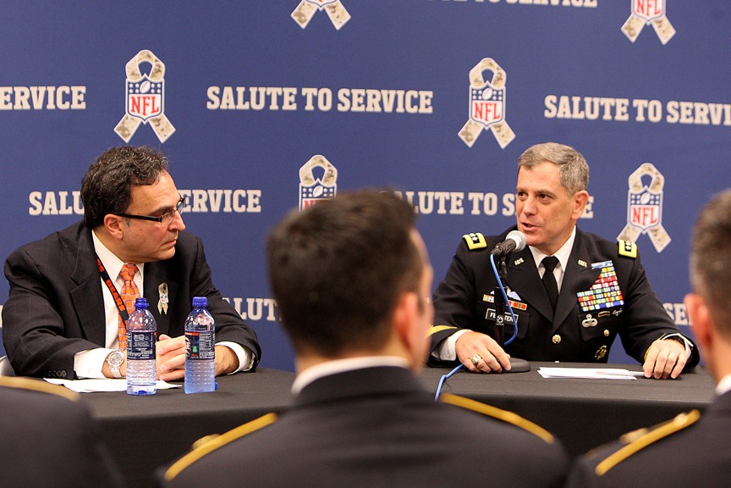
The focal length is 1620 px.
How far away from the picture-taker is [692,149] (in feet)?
26.3

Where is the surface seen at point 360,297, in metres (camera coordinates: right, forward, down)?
(-0.01, 2.09, 0.07)

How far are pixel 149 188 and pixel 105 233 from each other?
23 cm

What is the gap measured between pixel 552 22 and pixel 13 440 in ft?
19.6

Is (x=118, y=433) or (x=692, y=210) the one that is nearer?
(x=118, y=433)

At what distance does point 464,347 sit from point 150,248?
1232 mm

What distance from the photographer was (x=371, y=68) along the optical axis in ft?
25.4

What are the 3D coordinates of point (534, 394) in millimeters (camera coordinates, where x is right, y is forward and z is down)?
(454, 4375, 404)

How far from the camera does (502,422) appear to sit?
227 centimetres

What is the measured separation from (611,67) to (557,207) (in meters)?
1.86

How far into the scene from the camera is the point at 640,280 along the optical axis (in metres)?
6.29

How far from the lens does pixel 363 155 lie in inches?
307

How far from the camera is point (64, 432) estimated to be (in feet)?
7.29

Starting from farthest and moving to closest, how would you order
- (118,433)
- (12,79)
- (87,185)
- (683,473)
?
(12,79), (87,185), (118,433), (683,473)

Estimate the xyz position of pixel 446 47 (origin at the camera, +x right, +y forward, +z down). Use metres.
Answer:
(0.39, 7.79, -0.94)

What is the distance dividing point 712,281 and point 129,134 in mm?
5777

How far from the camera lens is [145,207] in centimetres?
573

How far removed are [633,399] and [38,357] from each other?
5.99 feet

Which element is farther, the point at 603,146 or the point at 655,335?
the point at 603,146

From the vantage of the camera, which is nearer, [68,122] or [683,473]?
[683,473]

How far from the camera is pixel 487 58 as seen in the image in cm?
780

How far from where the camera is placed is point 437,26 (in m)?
7.79

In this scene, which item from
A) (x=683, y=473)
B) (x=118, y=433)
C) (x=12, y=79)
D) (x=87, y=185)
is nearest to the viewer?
(x=683, y=473)
